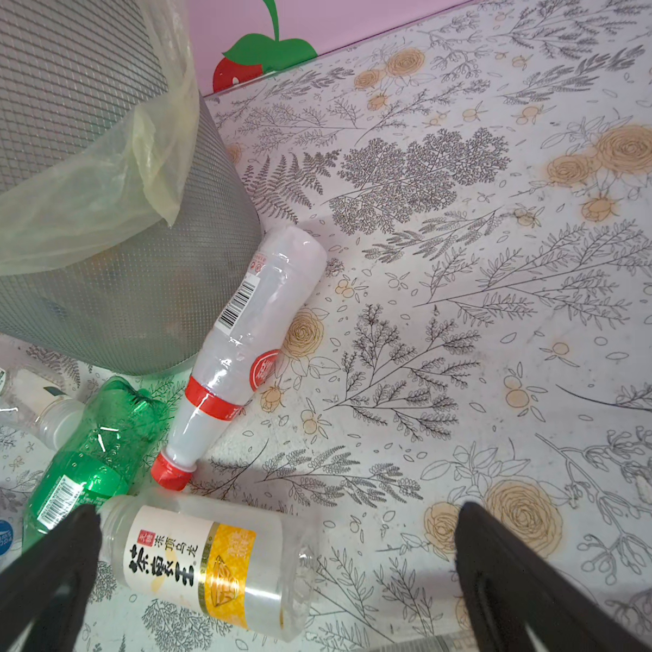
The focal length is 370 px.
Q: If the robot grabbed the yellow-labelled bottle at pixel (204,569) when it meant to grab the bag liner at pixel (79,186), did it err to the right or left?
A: right
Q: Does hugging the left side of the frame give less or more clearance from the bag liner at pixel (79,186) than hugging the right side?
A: less
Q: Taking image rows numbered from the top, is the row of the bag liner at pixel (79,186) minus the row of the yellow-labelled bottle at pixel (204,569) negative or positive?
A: negative
